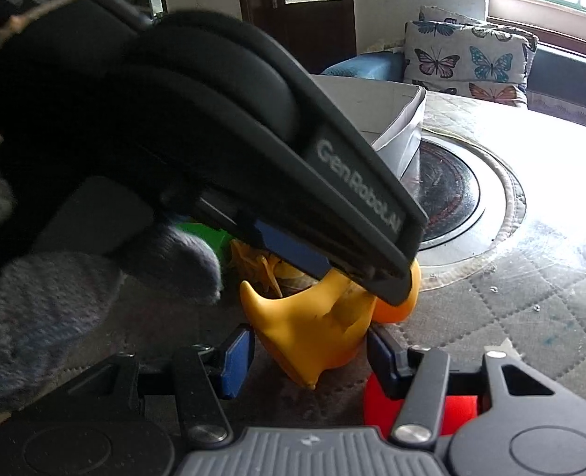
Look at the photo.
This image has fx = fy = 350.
[request] How far does point (x=569, y=230) lie from the point of view of this shot?
A. 2.3 cm
B. 23.1 cm
C. 5.0 cm
D. 10.8 cm
[reply] B
[request] How far back from the lens is point (x=468, y=1)?
A. 91.3 cm
B. 139.0 cm
C. 60.0 cm
[reply] B
[request] is point (x=281, y=420) behind point (x=43, y=446) depth-wise
A. Yes
B. No
[reply] A
[request] What depth does the camera see point (x=564, y=310) at?
A. 17.3 cm
B. 41.9 cm
C. 26.9 cm
[reply] A
[request] depth check: point (x=426, y=323) vs point (x=465, y=18), which is farther
A. point (x=426, y=323)
B. point (x=465, y=18)
[reply] B
